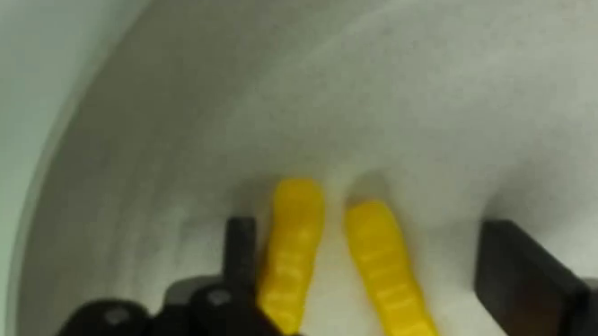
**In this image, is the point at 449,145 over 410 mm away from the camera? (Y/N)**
N

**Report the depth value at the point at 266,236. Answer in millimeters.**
168 mm

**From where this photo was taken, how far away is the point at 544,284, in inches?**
5.4 in

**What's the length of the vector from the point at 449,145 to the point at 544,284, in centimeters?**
4.3 cm

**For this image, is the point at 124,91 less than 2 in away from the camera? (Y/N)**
N

